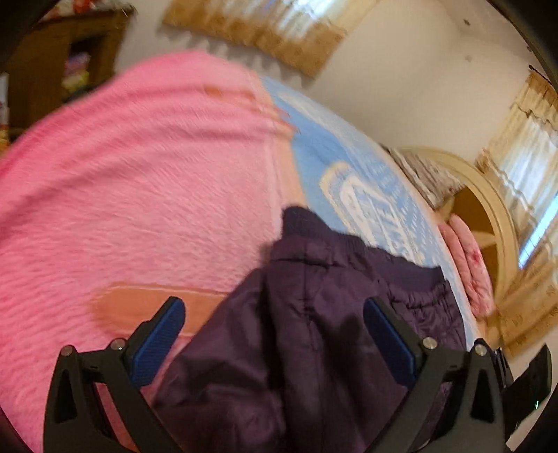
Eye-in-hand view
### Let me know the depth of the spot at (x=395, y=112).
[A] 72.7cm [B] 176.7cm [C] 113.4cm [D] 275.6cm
B

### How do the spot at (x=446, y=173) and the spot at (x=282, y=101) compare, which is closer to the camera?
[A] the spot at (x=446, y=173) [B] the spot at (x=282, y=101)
B

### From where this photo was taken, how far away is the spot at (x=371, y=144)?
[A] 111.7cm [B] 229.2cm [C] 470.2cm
A

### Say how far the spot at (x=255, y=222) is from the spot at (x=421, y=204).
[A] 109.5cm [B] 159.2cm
A

